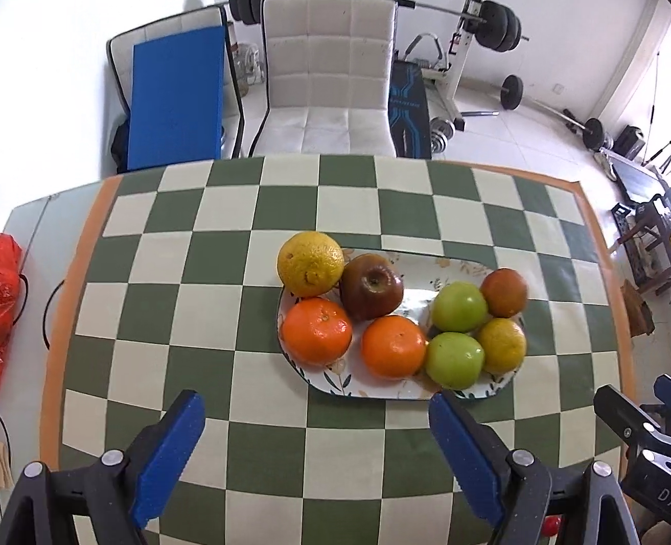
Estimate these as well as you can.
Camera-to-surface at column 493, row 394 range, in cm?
27.2cm

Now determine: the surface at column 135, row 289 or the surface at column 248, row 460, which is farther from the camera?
The surface at column 135, row 289

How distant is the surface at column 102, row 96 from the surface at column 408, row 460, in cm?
116.9cm

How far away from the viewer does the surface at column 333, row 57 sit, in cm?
80.6cm

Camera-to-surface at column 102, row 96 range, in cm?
66.4cm

